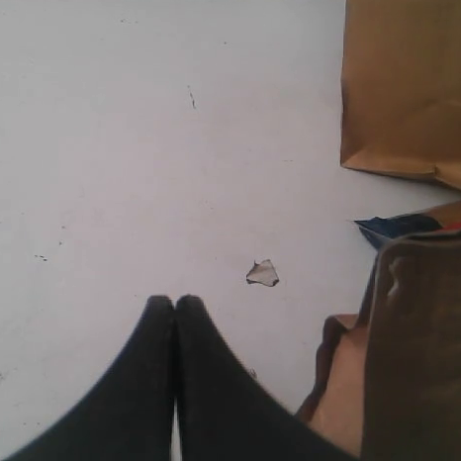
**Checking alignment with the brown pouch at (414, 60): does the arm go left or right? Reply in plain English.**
Confirmed: right.

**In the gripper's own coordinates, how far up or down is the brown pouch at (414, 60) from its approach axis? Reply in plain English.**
You'd move 4.4 centimetres up.

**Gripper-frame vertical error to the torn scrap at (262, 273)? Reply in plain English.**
You'd move 8.4 centimetres down.

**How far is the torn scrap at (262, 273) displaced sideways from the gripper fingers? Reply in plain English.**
Roughly 6.1 centimetres to the right.

